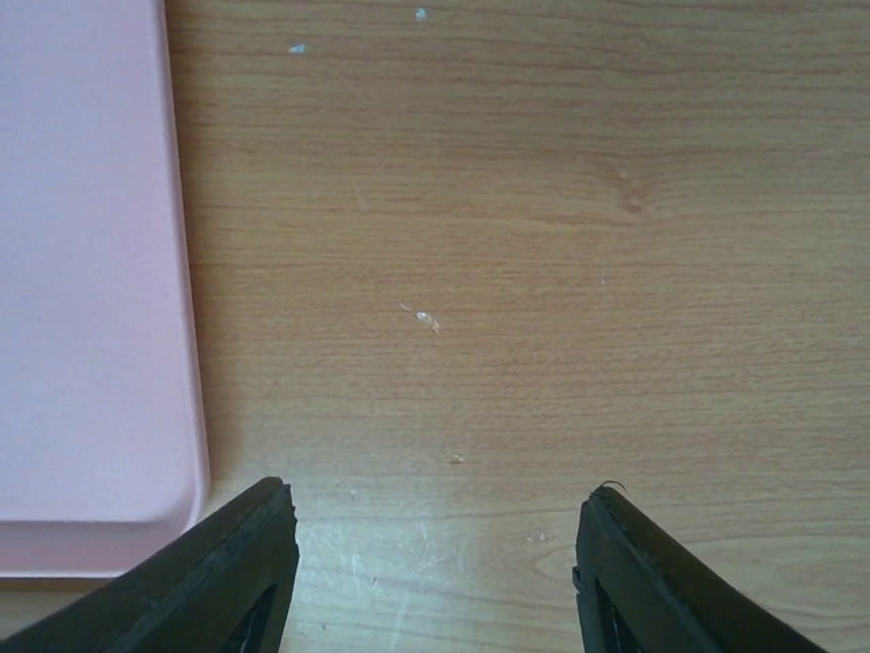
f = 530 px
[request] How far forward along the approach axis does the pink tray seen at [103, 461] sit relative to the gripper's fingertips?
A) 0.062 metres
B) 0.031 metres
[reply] A
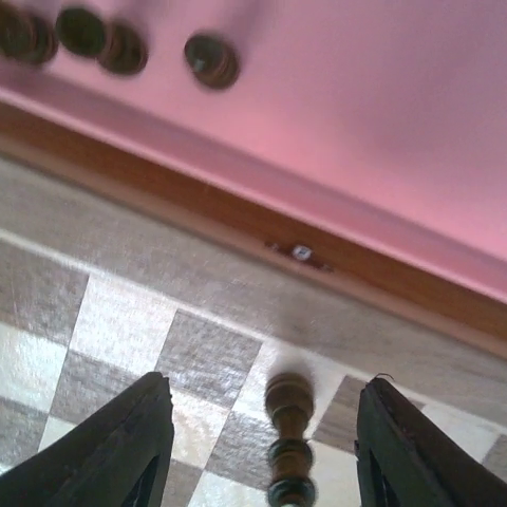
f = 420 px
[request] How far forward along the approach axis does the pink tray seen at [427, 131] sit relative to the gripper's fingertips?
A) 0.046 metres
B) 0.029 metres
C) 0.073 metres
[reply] C
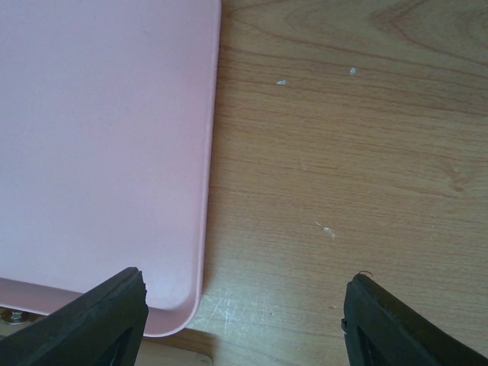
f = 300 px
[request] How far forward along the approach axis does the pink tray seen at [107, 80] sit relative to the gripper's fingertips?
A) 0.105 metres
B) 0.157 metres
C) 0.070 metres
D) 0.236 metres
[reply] A
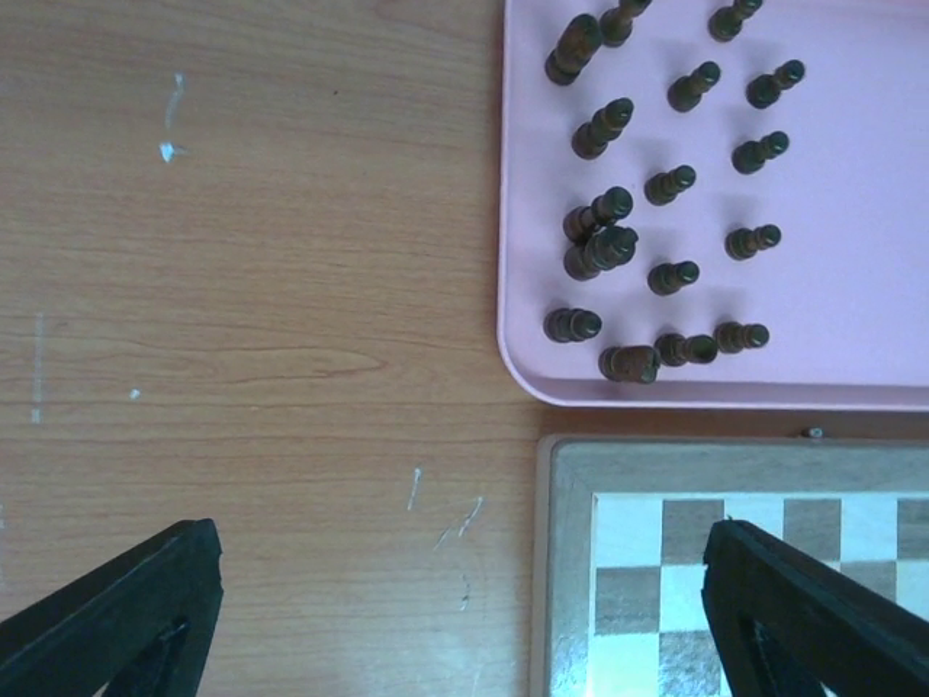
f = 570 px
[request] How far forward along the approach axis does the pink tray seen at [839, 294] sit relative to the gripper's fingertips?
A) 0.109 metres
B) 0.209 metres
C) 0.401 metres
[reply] B
